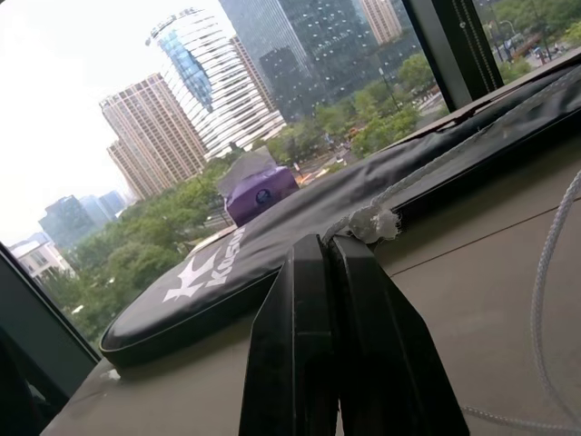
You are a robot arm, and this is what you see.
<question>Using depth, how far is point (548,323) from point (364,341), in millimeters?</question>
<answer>95 millimeters</answer>
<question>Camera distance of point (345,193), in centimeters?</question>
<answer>31.7 centimeters</answer>
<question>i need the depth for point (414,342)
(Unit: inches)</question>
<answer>2.4 inches</answer>
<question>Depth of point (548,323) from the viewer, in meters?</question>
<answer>0.120 meters</answer>
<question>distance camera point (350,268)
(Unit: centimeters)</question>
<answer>7.5 centimeters</answer>
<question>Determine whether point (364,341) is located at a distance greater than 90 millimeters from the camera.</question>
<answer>no</answer>
